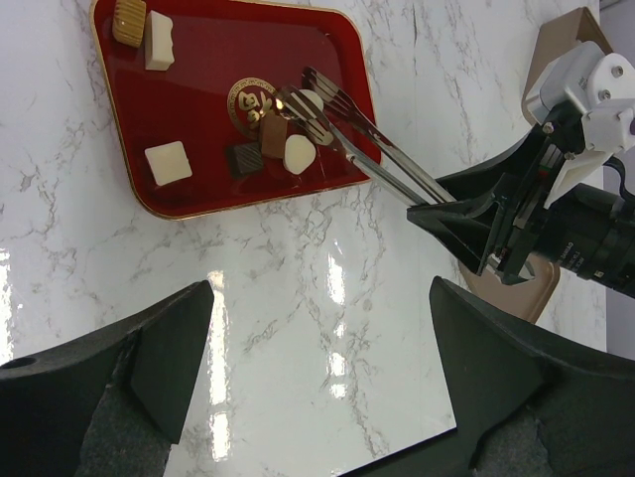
Operator: Measure the width of the white square near (169, 161) from the image. (in cm) Format: JSON
Robot: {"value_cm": 2.6}
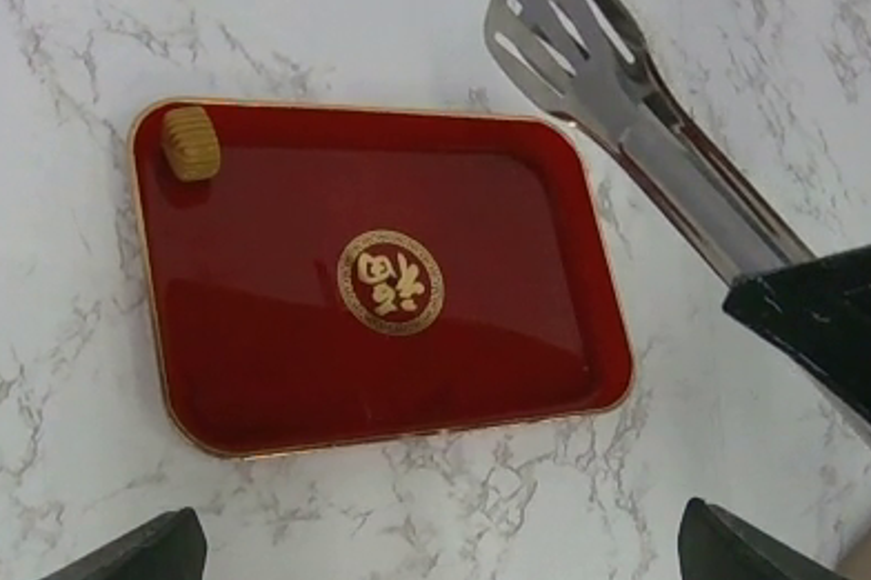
Operator: Measure the width of the red tray from the image. (in cm) Format: JSON
Robot: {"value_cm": 16.4}
